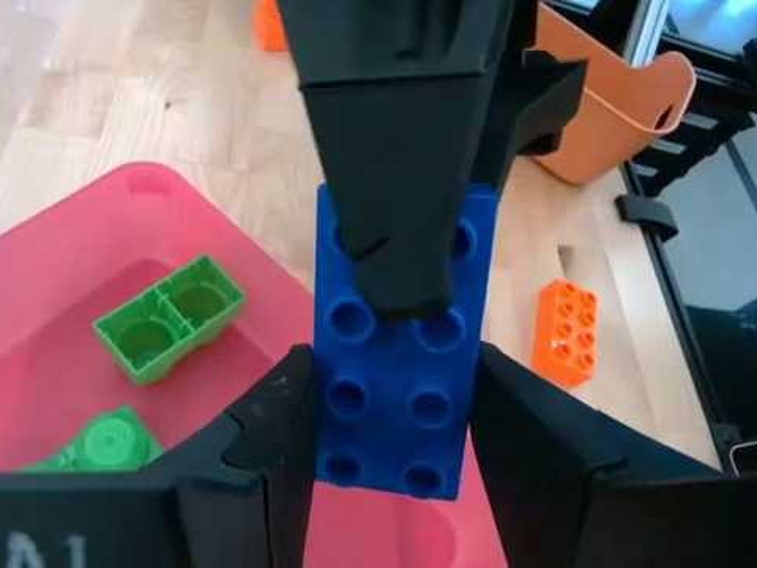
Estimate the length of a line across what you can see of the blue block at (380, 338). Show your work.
Real span: about 3.1 cm
Endpoints: (314, 336), (478, 342)
Apparent span = sqrt((478 - 314)^2 + (342 - 336)^2) = 164 px
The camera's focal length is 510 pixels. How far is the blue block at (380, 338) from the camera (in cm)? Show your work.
Depth = focal length * real span / apparent span = 510 * 3.1 / 164 = 9.6 cm
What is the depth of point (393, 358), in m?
0.10
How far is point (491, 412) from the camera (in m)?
0.09
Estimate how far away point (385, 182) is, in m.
0.08
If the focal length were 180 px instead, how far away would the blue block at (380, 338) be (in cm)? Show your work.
Depth = focal length * real span / apparent span = 180 * 3.1 / 164 = 3.4 cm
